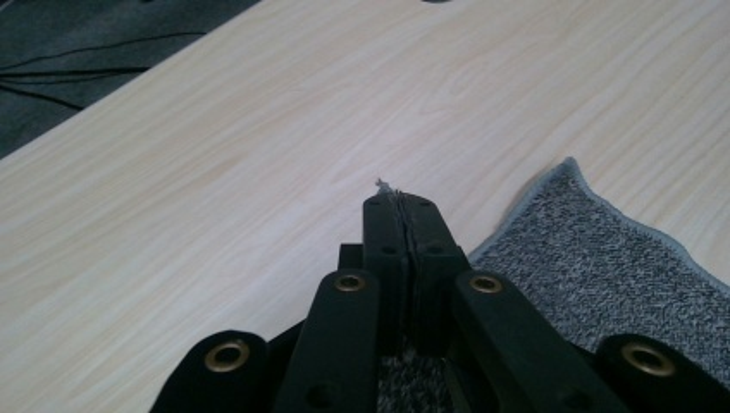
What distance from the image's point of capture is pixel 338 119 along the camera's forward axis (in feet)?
0.815

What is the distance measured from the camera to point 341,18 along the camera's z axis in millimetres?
287

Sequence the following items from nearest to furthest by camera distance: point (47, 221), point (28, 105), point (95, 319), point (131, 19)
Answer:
point (95, 319), point (47, 221), point (28, 105), point (131, 19)

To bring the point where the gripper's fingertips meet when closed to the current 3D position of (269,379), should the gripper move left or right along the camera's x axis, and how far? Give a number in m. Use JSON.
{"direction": "left", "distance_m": 0.025}

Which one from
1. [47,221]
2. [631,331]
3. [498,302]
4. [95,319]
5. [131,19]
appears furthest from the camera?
[131,19]

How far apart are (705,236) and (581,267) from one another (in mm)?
69

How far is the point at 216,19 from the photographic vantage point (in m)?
1.196

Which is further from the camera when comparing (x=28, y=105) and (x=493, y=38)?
(x=28, y=105)

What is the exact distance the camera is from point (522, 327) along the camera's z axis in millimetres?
62

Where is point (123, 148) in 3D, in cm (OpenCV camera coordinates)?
(-16.7, -4.0, 25.6)

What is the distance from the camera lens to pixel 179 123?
260 mm

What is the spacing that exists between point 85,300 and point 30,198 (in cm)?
9.1

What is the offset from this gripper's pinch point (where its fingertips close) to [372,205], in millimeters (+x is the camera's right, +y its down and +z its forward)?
(-7, -8, 5)

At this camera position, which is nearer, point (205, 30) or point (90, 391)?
point (90, 391)

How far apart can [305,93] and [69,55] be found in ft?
4.461

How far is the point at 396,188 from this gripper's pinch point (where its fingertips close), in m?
0.113

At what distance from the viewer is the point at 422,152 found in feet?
0.763

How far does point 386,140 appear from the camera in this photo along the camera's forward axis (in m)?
0.238

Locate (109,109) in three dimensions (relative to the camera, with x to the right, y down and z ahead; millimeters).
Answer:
(-188, -72, 272)

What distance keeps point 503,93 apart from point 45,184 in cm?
31.2

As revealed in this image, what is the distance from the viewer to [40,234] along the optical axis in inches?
9.23

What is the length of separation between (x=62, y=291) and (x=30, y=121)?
1.228 metres

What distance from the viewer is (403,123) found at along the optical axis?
0.242 metres

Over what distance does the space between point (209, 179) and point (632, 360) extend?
0.234 meters

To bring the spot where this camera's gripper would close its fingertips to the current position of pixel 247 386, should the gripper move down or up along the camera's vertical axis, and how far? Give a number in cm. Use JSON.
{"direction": "down", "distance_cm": 1.8}

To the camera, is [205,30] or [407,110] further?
[205,30]

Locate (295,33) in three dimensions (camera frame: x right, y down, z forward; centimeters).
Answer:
(-5.4, -13.3, 28.5)
